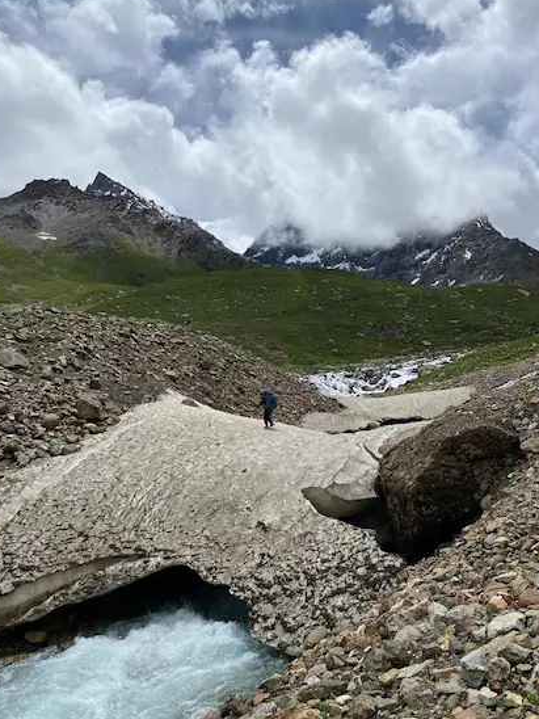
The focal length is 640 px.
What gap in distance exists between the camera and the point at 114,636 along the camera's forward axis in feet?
65.1

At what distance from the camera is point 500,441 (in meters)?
19.3

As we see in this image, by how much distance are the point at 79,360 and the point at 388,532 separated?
876 inches

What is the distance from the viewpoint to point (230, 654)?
58.7 ft

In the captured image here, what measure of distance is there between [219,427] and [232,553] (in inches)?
391

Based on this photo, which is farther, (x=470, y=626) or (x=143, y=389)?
(x=143, y=389)

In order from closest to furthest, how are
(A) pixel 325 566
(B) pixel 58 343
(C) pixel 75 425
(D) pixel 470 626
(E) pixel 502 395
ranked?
(D) pixel 470 626, (A) pixel 325 566, (E) pixel 502 395, (C) pixel 75 425, (B) pixel 58 343

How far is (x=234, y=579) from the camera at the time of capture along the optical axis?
1994cm

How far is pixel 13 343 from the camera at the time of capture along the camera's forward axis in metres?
35.7

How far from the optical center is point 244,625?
62.9 ft

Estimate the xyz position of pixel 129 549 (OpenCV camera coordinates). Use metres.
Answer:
(-4.89, 6.61, 22.30)

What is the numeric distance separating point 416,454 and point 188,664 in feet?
30.4

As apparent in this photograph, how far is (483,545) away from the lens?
1563cm

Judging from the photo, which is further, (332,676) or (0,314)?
(0,314)

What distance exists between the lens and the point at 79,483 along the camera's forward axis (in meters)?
26.4

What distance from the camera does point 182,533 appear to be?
2260 cm

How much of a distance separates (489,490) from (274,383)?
95.8 ft

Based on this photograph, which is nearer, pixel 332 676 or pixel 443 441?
pixel 332 676

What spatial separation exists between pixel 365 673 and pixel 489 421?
1055cm

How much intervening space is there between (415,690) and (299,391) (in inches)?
1490

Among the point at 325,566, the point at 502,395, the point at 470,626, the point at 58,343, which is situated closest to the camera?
the point at 470,626

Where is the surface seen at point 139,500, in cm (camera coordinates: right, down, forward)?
(-502, 546, 2474)

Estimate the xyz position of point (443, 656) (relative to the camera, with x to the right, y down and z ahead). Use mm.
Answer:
(3062, 5217, 11165)
